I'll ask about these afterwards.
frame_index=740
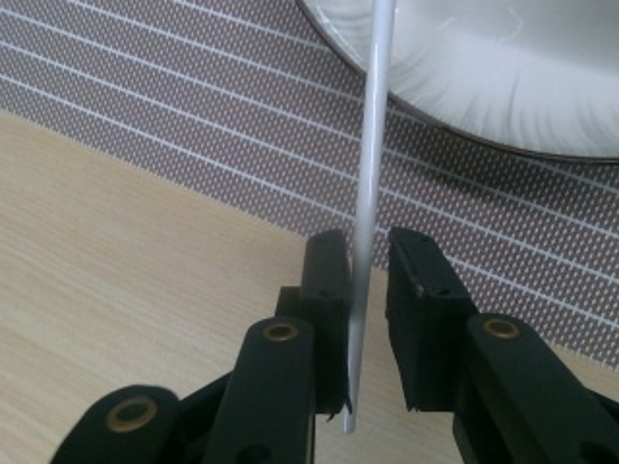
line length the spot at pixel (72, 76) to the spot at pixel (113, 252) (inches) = 2.8
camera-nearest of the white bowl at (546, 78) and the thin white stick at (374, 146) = thin white stick
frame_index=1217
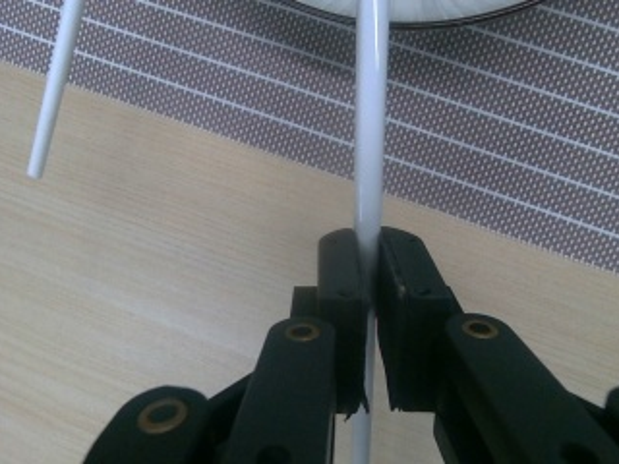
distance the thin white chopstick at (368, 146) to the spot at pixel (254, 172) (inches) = 3.3
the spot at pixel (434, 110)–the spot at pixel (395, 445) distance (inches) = 5.2
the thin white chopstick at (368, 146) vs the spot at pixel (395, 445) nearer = thin white chopstick at (368, 146)
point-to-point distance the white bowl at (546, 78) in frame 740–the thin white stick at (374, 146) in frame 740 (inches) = 2.8
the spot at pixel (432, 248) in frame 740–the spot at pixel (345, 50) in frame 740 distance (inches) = 2.3
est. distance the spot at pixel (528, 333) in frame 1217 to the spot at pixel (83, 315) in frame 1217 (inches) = 7.2
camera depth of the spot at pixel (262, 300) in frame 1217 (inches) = 6.7
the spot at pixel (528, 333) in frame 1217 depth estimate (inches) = 6.1
